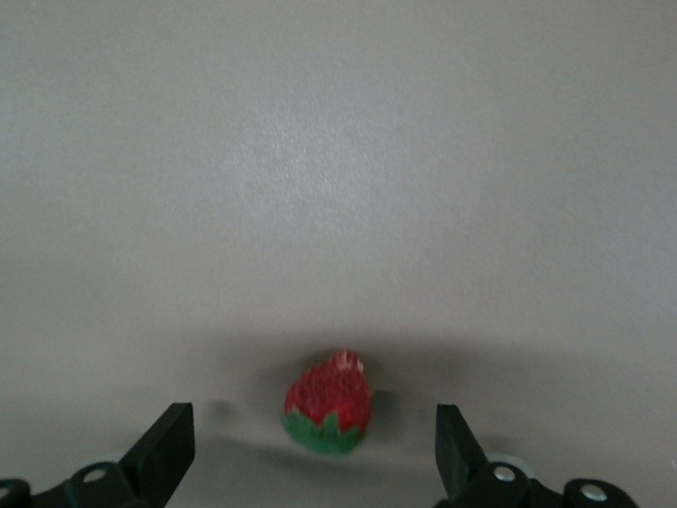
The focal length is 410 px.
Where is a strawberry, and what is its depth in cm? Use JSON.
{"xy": [328, 404], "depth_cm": 13.8}
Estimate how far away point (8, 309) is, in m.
0.17
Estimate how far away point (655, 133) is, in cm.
15.8
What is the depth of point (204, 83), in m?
0.17
